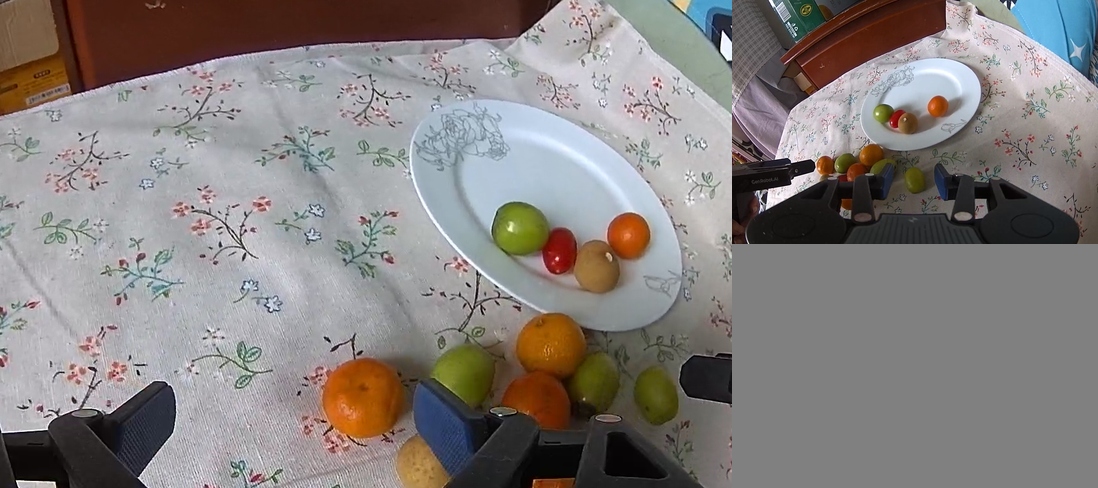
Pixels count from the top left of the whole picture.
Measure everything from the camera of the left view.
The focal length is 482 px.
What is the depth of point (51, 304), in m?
0.22
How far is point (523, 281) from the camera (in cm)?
23.0
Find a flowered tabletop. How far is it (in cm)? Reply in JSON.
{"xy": [168, 240], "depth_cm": 24.7}
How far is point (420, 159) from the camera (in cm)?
27.8
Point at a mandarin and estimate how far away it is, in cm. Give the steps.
Location: (363, 396)
Edge pixels: (363, 357), (363, 438)
Size in the image = 438 - 357 = 81 px
Actual size ~ 3.2 cm
Distance = focal length * actual size / size in the image = 482 * 3.2 / 81 = 19.0 cm
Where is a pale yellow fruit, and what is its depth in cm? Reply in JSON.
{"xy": [417, 466], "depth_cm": 16.3}
